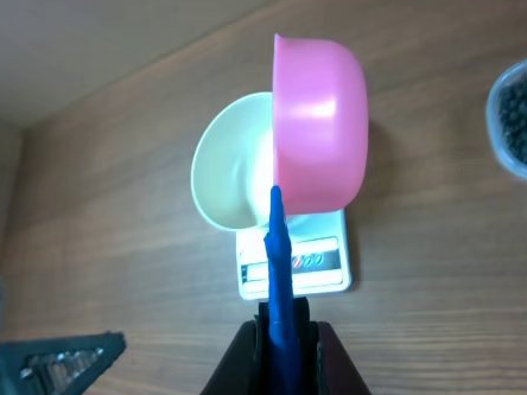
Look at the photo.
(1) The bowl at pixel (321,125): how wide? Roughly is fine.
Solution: 35 mm
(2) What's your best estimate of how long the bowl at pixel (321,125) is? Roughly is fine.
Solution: 64 mm
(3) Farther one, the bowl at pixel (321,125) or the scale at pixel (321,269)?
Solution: the scale
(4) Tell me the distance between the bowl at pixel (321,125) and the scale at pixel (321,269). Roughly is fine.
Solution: 341 mm
